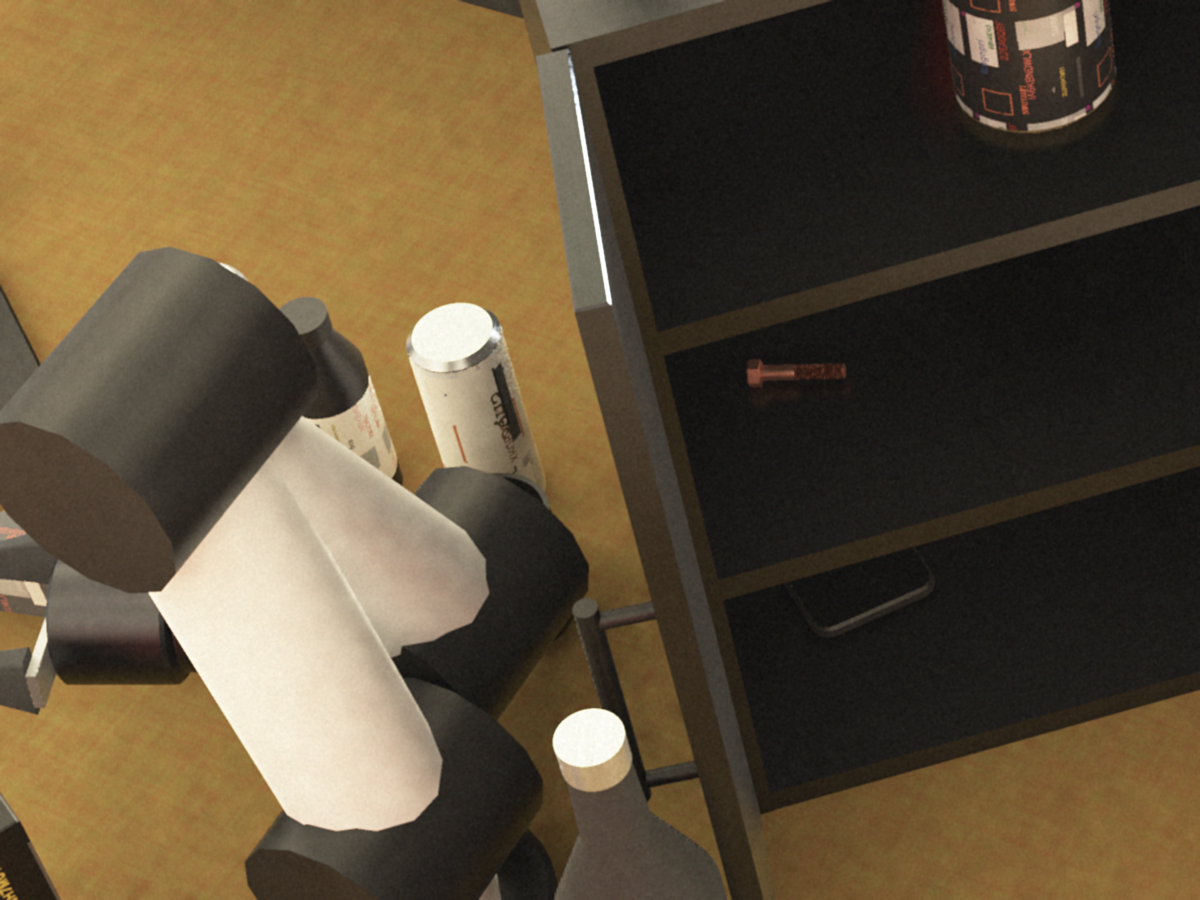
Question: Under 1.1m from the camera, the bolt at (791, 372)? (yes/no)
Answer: No.

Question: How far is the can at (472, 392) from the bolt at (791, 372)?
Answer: 0.22m.

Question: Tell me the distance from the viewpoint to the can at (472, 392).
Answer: 1.76m.

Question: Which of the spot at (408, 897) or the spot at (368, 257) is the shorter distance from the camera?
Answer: The spot at (408, 897).

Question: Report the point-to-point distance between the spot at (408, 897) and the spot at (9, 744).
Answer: 0.37m.

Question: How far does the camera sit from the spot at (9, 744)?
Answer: 1.80m.

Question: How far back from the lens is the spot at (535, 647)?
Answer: 1.63m.

